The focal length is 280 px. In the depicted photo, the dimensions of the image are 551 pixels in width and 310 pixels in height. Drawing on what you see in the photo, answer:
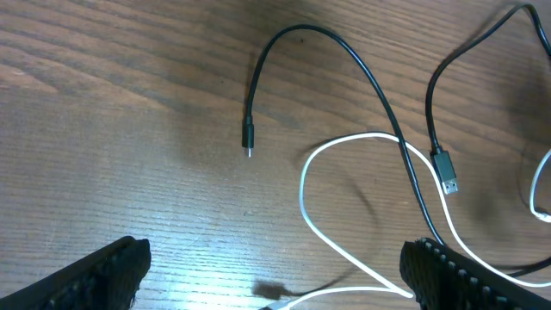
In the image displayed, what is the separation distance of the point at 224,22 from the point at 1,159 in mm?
181

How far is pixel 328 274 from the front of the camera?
243 mm

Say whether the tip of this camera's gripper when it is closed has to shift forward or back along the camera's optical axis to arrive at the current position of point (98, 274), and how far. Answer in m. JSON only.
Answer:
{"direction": "back", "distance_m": 0.022}

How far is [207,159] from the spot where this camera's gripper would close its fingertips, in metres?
0.136

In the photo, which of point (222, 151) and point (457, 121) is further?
point (457, 121)

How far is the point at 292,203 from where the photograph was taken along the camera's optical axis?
234 mm

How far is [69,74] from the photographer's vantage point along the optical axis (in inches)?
7.58

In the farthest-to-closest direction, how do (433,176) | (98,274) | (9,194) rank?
(433,176), (9,194), (98,274)

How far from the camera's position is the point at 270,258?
231 millimetres

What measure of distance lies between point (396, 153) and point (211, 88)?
172 mm

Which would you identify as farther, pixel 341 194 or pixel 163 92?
pixel 341 194

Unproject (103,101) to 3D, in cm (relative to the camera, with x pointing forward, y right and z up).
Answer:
(19.8, -12.5, 3.9)

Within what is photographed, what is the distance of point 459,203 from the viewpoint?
0.274 meters

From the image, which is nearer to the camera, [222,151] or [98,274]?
[98,274]

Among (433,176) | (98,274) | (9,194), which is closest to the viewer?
(98,274)

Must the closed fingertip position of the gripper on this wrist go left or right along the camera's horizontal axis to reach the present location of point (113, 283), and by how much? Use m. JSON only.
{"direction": "left", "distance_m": 0.046}

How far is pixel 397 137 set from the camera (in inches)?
10.02

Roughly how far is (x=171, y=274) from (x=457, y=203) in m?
0.269

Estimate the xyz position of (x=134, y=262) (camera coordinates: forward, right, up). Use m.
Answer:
(0.089, -0.046, -0.034)

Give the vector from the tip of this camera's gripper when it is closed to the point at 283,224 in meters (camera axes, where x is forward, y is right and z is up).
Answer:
(0.137, 0.006, -0.023)

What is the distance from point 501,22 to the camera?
0.277 meters

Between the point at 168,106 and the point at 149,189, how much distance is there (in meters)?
0.064

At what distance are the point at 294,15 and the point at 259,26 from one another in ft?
0.104

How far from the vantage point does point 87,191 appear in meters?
0.197

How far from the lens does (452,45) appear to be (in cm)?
26.7

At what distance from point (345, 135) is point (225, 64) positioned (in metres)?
0.116

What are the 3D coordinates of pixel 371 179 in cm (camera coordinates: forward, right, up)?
(25.0, 8.4, -2.1)
